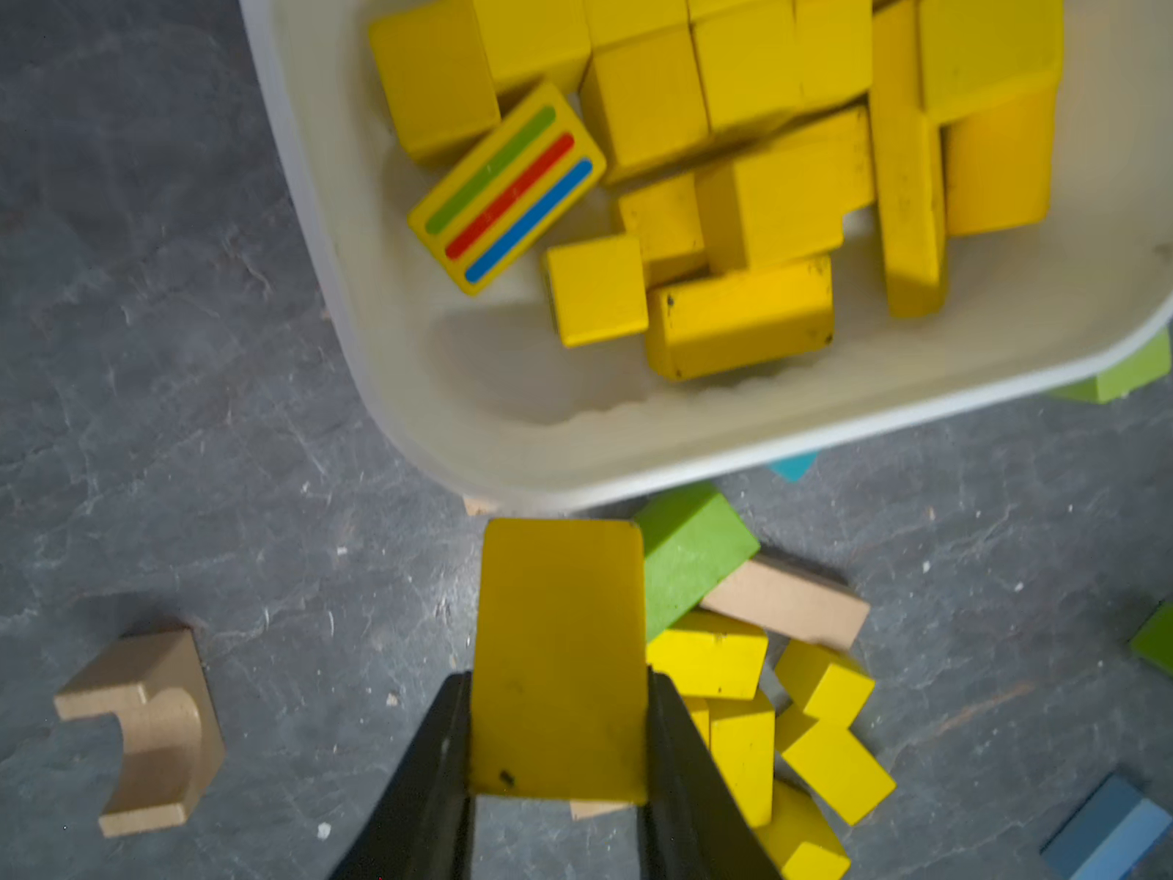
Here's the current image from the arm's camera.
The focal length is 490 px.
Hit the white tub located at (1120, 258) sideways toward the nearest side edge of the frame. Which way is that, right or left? right
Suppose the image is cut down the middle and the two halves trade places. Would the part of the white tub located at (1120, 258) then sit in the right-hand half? no
